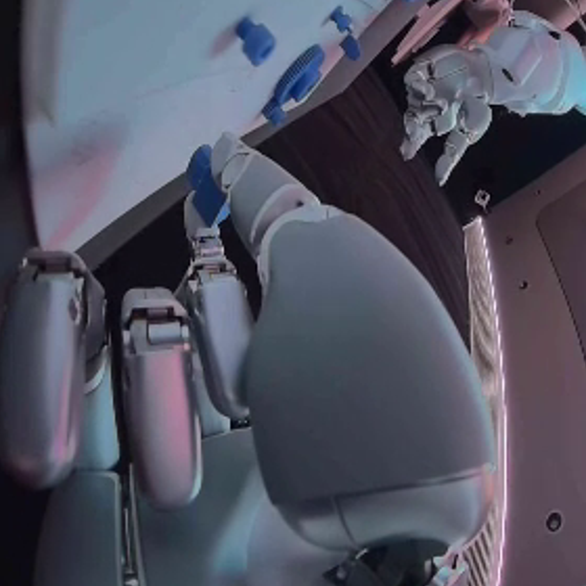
Which is nearest the camera out of point (114, 210) and point (82, 130)?
Answer: point (82, 130)
Checking: how far is point (333, 120) from my camera right now, in m? Leave out the unit.
Answer: 1.38
Give me the range from the camera to point (492, 262). Measure in m. Leave out the unit.
Answer: 2.24
Estimate the camera's range to point (325, 15). Measure in m. Leave out the unit.
Answer: 0.17
